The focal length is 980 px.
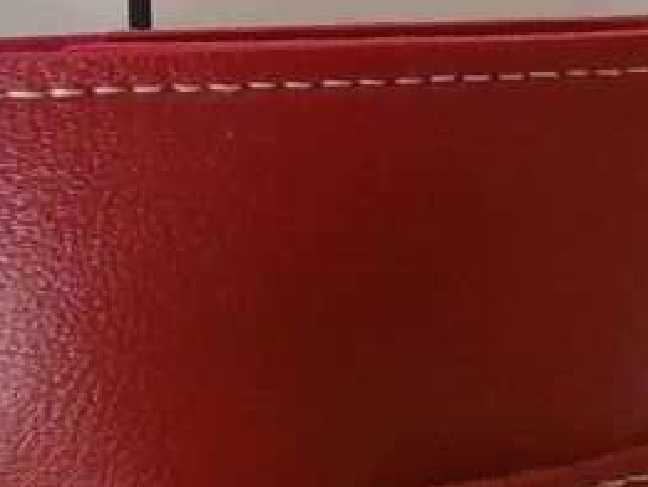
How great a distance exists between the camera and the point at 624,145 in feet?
0.28

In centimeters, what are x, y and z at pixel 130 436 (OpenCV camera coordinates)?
(-1.7, 1.7, 9.1)

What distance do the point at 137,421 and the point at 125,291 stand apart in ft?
0.04

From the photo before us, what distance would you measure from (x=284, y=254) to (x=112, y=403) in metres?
0.02

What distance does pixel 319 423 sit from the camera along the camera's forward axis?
0.09m

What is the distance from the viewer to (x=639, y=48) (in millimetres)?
83

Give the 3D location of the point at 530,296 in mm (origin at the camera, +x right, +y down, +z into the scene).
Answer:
(19, 5, 88)

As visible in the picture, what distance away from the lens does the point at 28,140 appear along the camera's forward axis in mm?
84

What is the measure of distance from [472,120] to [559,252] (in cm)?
1.5

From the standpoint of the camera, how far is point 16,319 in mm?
88

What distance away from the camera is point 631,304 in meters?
0.09

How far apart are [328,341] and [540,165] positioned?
2.4 cm

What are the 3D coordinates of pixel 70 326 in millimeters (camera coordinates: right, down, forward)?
(-21, 7, 88)

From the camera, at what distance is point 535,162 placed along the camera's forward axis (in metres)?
0.09

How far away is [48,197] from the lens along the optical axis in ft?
0.28

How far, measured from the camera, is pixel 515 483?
8.9cm

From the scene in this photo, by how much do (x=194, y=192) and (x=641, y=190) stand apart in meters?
0.04
